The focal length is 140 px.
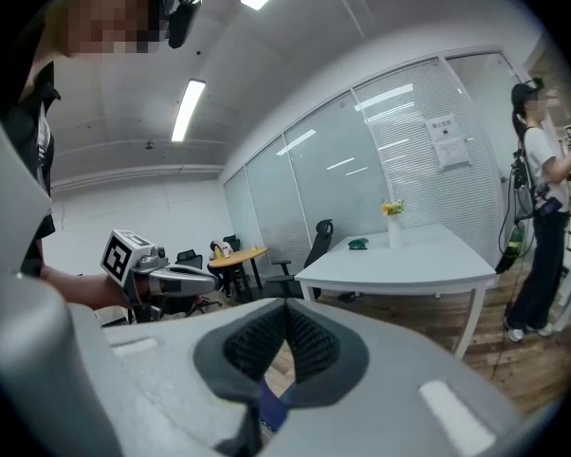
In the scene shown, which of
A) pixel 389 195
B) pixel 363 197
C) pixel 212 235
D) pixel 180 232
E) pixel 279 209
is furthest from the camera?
pixel 212 235

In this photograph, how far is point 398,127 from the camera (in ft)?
3.21

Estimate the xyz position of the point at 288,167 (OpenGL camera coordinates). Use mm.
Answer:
(46, 889, -1966)

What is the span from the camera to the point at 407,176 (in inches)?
41.69

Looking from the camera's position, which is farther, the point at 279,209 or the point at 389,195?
the point at 279,209

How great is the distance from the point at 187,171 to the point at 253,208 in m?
1.70

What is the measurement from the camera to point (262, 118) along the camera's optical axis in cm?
211.3

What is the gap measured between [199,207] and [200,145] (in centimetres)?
152.1

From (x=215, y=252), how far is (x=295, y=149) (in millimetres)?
2113

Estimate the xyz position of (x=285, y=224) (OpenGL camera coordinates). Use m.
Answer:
(0.008, 0.067, -2.219)

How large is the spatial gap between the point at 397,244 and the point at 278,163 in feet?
6.24

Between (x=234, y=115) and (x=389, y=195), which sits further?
(x=234, y=115)

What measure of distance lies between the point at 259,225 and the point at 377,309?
226.5 cm

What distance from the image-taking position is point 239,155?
8.861ft

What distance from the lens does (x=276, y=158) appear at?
208.0 centimetres

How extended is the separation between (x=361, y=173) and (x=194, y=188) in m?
3.39

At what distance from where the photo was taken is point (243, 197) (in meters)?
2.87

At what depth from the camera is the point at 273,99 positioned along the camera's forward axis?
186.3 cm

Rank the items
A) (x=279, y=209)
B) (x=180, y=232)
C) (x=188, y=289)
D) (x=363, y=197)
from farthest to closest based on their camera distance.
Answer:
(x=180, y=232) → (x=279, y=209) → (x=363, y=197) → (x=188, y=289)

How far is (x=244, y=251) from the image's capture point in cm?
247.0

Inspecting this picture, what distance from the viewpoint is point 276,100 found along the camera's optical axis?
1839 mm

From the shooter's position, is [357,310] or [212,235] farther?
[212,235]

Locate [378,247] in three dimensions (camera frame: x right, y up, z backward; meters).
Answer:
(0.695, -0.146, -0.940)
